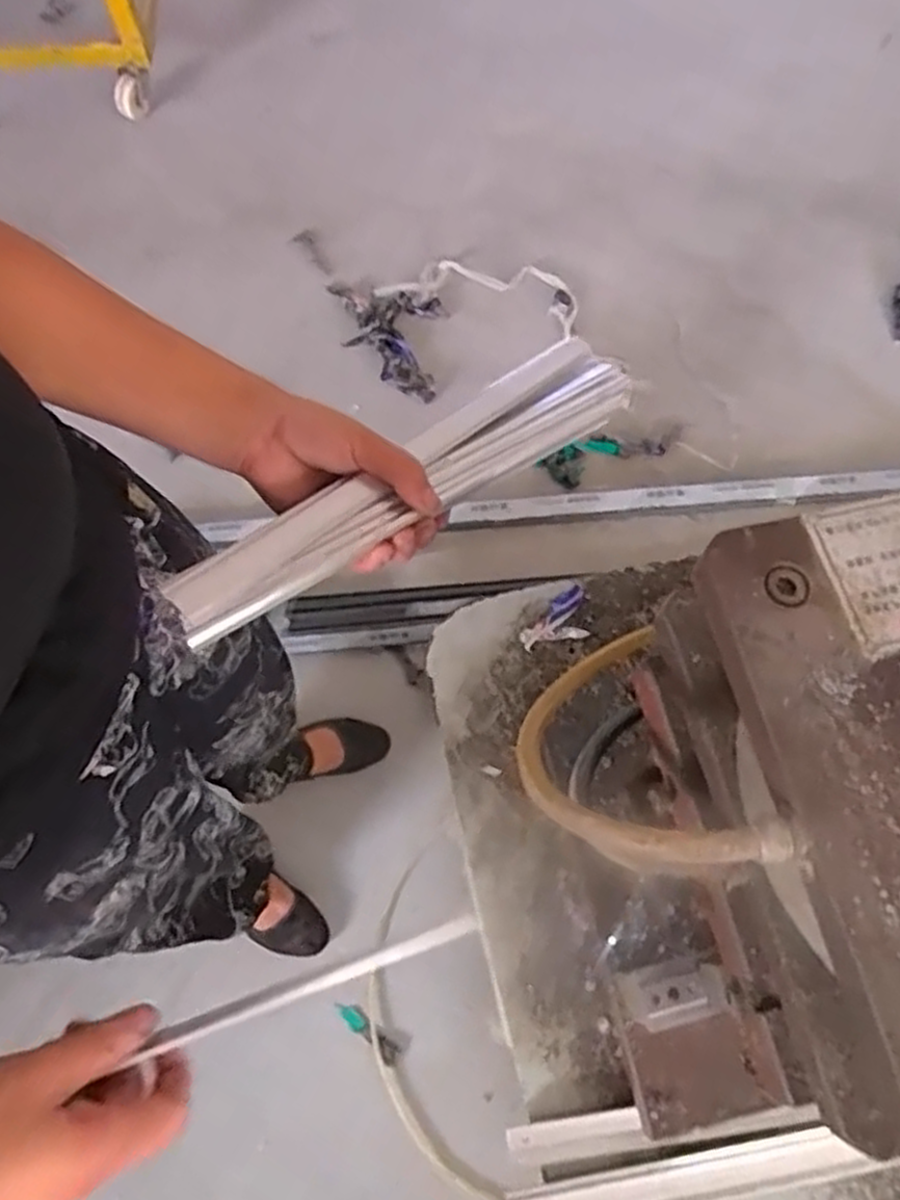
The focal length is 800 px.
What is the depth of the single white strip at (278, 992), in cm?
41.2
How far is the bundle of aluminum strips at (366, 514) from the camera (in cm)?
51.6
